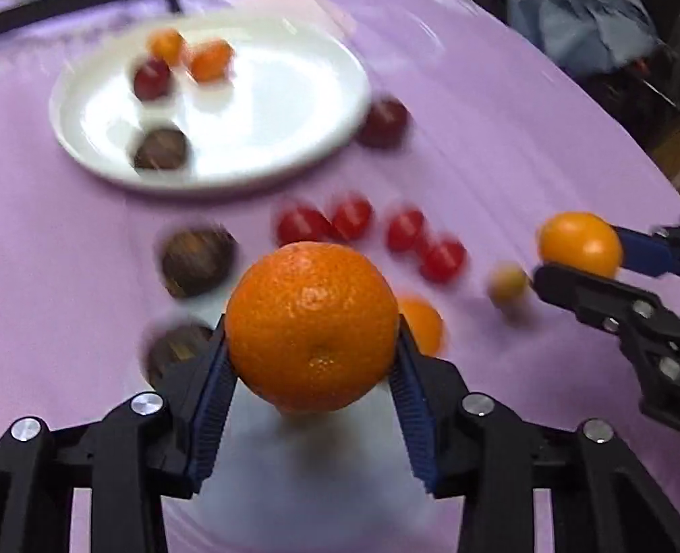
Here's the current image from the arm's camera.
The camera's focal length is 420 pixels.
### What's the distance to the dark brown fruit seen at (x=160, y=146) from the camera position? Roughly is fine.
9 in.

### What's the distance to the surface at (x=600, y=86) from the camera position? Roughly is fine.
31 in.

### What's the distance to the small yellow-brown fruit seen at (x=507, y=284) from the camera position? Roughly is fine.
9 in.

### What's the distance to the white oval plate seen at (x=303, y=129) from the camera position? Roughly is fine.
12 in.

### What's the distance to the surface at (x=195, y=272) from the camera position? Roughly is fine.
8 in.

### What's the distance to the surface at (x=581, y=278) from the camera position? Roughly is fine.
5 in.

